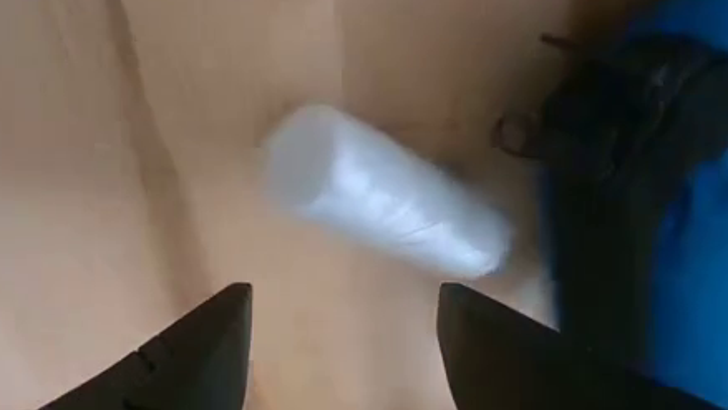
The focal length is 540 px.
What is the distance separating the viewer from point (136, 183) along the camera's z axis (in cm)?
13.1

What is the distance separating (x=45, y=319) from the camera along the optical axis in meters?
0.14

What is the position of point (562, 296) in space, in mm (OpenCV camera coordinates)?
(50, 23, 142)

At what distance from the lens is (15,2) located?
0.10 m

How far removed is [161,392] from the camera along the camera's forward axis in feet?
0.20

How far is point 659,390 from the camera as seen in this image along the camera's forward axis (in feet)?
0.23

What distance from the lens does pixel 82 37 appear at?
0.354 ft

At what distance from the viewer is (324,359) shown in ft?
0.66

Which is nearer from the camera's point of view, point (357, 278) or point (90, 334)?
point (90, 334)

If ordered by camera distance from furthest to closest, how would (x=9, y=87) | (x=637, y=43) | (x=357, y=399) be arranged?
1. (x=357, y=399)
2. (x=637, y=43)
3. (x=9, y=87)

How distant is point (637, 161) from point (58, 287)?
0.14 metres

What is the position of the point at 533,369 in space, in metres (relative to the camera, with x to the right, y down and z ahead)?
(0.023, 0.022, 0.076)

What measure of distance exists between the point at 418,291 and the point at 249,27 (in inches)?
4.81

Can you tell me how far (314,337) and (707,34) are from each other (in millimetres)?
142

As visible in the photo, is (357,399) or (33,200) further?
(357,399)

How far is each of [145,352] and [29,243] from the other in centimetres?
7.4

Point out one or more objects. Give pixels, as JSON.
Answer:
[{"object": "white roll", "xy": [385, 214]}]

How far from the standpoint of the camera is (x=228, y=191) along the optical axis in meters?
0.14
